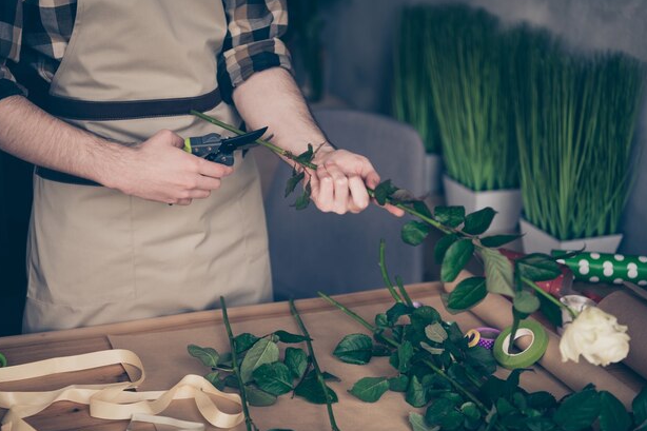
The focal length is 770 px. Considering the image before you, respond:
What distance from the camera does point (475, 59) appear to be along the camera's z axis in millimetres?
2221

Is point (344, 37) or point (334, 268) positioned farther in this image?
point (344, 37)

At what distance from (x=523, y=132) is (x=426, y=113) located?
0.75 metres

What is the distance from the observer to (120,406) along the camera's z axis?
0.96 m

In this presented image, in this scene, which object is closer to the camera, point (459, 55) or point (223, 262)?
point (223, 262)

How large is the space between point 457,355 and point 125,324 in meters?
0.53

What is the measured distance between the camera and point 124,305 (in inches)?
56.0

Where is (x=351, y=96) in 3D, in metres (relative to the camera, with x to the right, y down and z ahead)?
(0.14, -0.58, 3.75)

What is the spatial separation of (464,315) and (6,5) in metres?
0.88

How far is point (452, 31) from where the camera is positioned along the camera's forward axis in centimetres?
233

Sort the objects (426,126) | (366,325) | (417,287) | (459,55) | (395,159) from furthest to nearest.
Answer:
(426,126)
(459,55)
(395,159)
(417,287)
(366,325)

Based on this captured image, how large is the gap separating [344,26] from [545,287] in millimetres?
2755

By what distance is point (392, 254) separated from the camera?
5.73ft

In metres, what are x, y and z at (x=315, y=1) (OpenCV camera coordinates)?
(-0.04, -1.04, 3.72)

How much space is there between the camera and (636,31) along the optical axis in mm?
1734

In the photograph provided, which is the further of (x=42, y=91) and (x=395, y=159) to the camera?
(x=395, y=159)

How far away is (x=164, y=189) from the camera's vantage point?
1197mm

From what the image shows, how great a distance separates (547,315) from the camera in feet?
2.82

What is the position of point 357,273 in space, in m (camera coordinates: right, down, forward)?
(0.08, 0.14, 1.82)

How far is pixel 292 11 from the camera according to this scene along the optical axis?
3.69 m

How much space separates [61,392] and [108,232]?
446 millimetres

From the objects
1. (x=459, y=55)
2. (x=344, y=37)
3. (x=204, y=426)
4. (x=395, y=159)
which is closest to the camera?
(x=204, y=426)

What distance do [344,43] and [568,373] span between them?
9.78ft
